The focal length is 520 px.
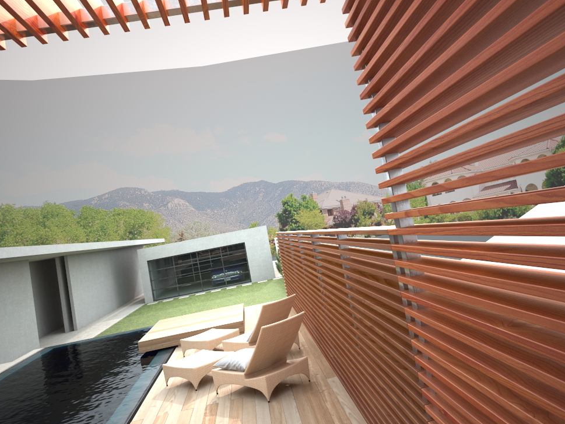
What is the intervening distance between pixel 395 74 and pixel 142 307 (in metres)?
24.8

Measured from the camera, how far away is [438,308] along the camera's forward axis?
2.29m

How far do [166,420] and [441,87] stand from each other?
5.29m

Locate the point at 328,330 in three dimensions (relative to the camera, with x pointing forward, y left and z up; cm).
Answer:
(634, -56, -142)

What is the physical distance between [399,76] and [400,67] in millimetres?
180

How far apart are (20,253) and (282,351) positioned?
31.2ft

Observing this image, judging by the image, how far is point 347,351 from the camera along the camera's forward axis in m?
5.22

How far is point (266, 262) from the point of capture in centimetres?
2742

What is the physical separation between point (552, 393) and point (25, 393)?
8.92 metres

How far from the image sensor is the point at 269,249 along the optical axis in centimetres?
2747

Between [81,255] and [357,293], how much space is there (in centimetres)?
2071

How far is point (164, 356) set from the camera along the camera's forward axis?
947 centimetres

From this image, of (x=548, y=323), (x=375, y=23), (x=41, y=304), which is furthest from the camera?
(x=41, y=304)

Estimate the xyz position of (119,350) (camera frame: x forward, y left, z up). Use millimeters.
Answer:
(10950, 3375, -2841)

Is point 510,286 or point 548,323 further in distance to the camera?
point 510,286

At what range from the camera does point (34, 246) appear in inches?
555

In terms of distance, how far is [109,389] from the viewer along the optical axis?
7.82 m

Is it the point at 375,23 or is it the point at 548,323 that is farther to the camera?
the point at 375,23

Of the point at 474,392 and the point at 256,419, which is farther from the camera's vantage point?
the point at 256,419

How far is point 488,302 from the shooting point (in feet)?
5.87

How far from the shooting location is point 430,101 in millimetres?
1935

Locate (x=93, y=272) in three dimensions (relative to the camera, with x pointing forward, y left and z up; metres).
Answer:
(23.98, 8.69, -2.73)

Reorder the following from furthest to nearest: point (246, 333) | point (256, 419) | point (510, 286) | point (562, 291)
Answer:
point (246, 333) > point (256, 419) > point (510, 286) > point (562, 291)
